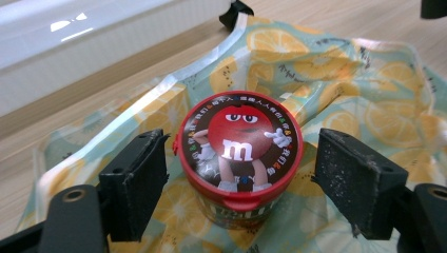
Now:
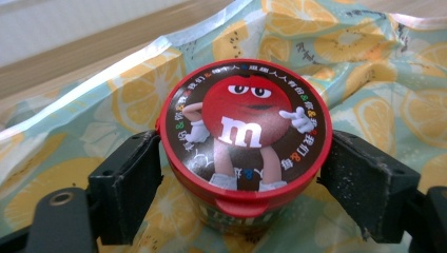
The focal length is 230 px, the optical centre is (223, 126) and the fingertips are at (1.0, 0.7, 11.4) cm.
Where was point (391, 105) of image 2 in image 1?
[355, 116]
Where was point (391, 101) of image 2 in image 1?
[355, 112]
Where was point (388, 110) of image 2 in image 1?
[352, 120]
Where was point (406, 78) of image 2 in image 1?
[367, 93]
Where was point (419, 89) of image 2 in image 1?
[378, 100]
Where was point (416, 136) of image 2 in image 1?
[378, 139]
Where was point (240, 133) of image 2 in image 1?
[237, 151]
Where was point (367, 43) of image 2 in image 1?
[337, 63]
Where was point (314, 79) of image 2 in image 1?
[294, 96]
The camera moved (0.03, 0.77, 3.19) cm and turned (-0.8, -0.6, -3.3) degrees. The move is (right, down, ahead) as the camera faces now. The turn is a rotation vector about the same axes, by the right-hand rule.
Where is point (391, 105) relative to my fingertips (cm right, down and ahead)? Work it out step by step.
Same point in image 1: (355, 116)
Lens distortion: small
Corrected for the turn = (355, 116) rotated by (0.8, 0.6, 3.3) degrees = (359, 120)
Disparity in x = 359 - 391 = -32 px
Pixels from centre = 359 - 223 = 136 px
Depth = (focal length · move right - pixels from centre · move ahead) / disparity = (230 · 0.03 - 136 · 3.19) / (-32) = (6.9 - 433.84) / (-32) = -426.94 / (-32) = 13.3 cm
Right of the camera = (x - centre x) · depth / focal length = (391 - 223) · 13.3 / 230 = 9.7 cm
Down from the camera = (y - centre y) · depth / focal length = (105 - 126) · 13.3 / 230 = -1.2 cm
Offset = (right, down, depth) - fingertips = (9.7, -1.2, 13.3) - (1.0, 0.7, 11.4) = (8.7, -1.9, 1.9) cm
Would closing now pinch that exact spot? no
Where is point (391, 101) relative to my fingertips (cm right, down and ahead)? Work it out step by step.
Same point in image 1: (355, 112)
Lens distortion: small
Corrected for the turn = (355, 112) rotated by (0.8, 0.6, 3.3) degrees = (359, 116)
Disparity in x = 359 - 391 = -32 px
Pixels from centre = 359 - 223 = 136 px
Depth = (focal length · move right - pixels from centre · move ahead) / disparity = (230 · 0.03 - 136 · 3.19) / (-32) = (6.9 - 433.84) / (-32) = -426.94 / (-32) = 13.3 cm
Right of the camera = (x - centre x) · depth / focal length = (391 - 223) · 13.3 / 230 = 9.7 cm
Down from the camera = (y - centre y) · depth / focal length = (101 - 126) · 13.3 / 230 = -1.4 cm
Offset = (right, down, depth) - fingertips = (9.7, -1.4, 13.3) - (1.0, 0.7, 11.4) = (8.7, -2.1, 1.9) cm
Would closing now pinch that exact spot? no
